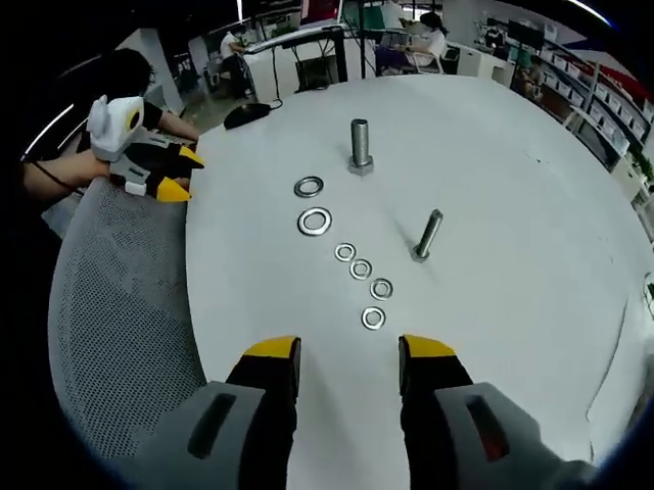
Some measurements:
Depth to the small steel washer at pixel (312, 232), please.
21.2 centimeters.
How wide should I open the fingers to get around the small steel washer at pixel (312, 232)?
3.6 centimeters.
